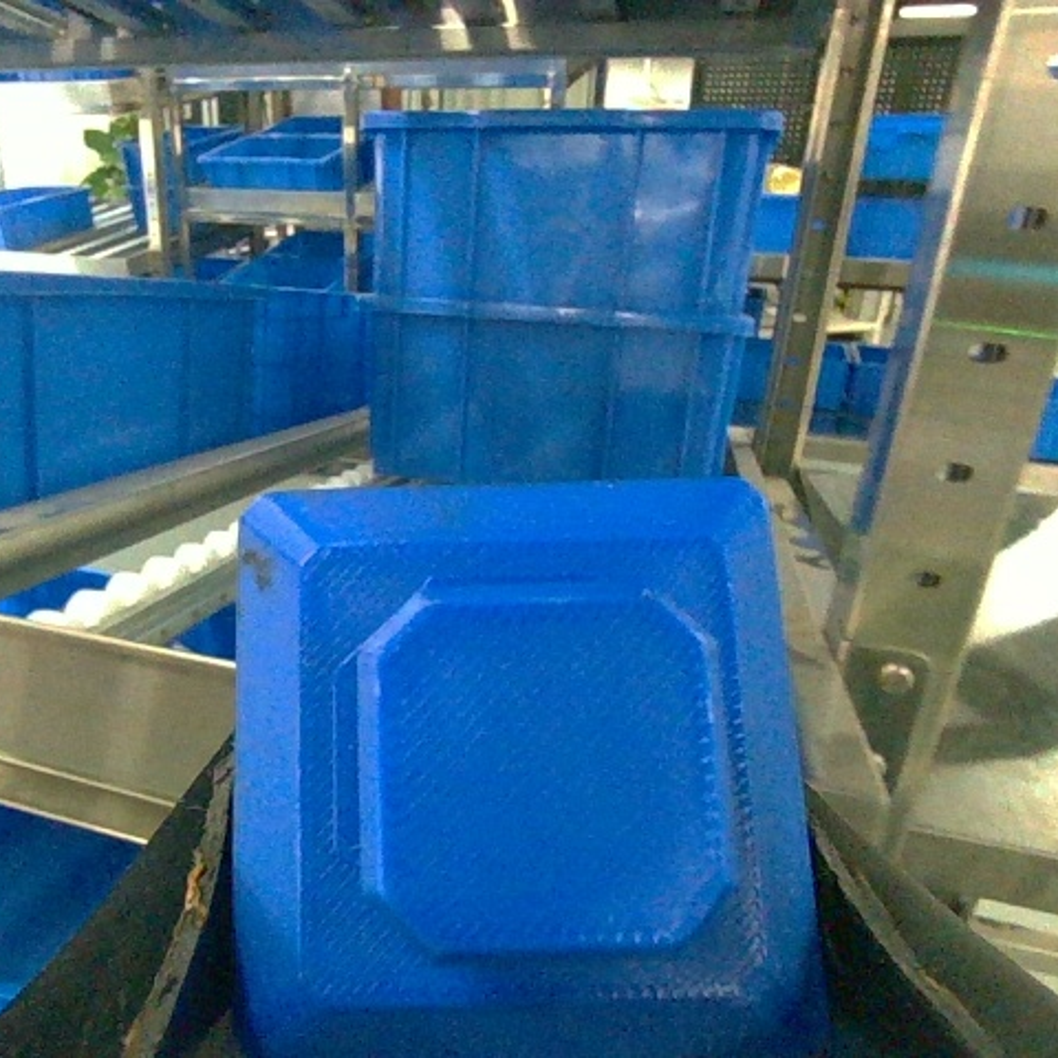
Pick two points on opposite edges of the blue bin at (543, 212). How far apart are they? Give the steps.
Real size: about 33.2 cm
Endpoints: (378, 212), (754, 212)
Apparent size = 754 - 378 = 376 px
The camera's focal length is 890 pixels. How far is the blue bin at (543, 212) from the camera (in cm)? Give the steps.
Depth = focal length * real size / apparent size = 890 * 33.2 / 376 = 78.6 cm
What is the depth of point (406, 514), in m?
0.069
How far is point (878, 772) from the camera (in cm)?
32.4
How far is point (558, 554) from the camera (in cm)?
6.7
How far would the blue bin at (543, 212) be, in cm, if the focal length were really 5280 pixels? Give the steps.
Depth = focal length * real size / apparent size = 5280 * 33.2 / 376 = 466.2 cm
